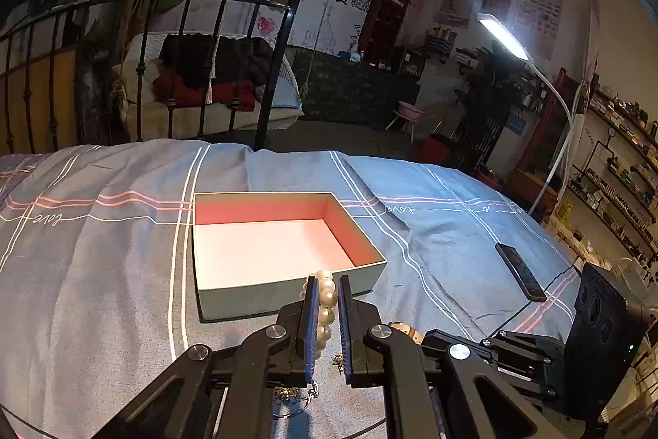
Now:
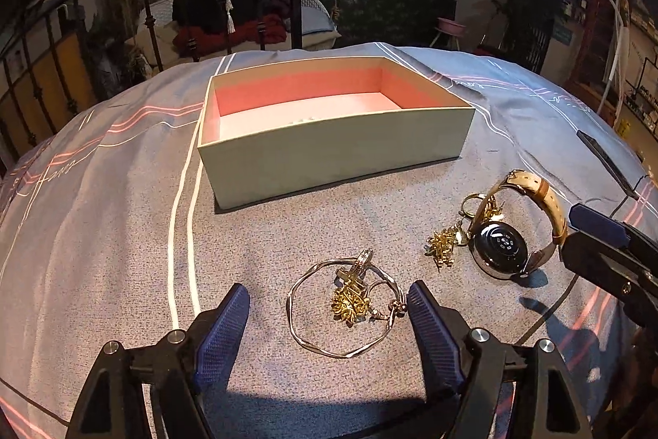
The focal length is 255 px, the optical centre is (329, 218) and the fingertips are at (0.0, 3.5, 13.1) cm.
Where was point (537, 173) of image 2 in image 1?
[435, 299]
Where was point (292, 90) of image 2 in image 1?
[256, 214]
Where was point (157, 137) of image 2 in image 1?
[144, 233]
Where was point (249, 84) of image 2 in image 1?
[223, 204]
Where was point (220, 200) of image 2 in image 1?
[204, 314]
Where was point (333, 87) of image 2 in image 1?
[288, 214]
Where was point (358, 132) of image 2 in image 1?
[300, 286]
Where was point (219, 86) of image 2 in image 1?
[199, 202]
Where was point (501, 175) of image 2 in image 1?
[400, 308]
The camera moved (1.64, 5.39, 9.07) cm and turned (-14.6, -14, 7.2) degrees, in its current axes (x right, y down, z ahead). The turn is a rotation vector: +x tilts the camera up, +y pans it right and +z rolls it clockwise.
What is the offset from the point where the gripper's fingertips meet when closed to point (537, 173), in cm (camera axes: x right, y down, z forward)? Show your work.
Match in image 1: (435, 299)
Lens distortion: too large to triangulate
Estimated depth ≈ 18.8 cm
Right of the camera ≈ 20.7 cm
Down from the camera ≈ -4.4 cm
From the fingertips = (right, down, depth) - fingertips = (20.7, -4.4, 18.8) - (0.0, 3.5, 13.1) = (20.7, -7.9, 5.7) cm
Between the fingers? no
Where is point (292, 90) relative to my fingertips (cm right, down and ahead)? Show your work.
Match in image 1: (256, 214)
Lens distortion: too large to triangulate
Estimated depth ≈ 24.9 cm
Right of the camera ≈ -4.1 cm
Down from the camera ≈ -13.8 cm
From the fingertips = (right, down, depth) - fingertips = (-4.1, -13.8, 24.9) - (0.0, 3.5, 13.1) = (-4.1, -17.3, 11.8) cm
Between the fingers? no
